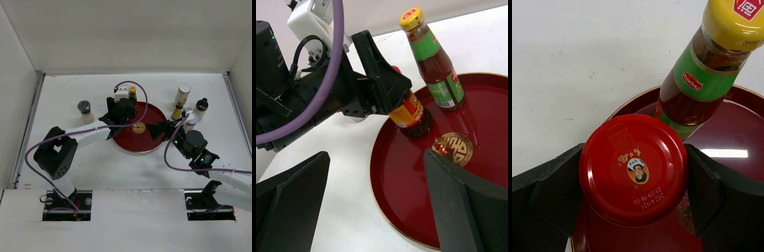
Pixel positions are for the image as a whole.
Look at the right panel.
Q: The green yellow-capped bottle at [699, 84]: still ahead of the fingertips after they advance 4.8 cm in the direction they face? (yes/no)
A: no
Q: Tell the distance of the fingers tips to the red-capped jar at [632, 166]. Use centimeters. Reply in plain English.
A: Measured from the fingertips, the red-capped jar at [632, 166] is 3.7 cm away.
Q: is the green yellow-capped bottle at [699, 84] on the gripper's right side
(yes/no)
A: yes
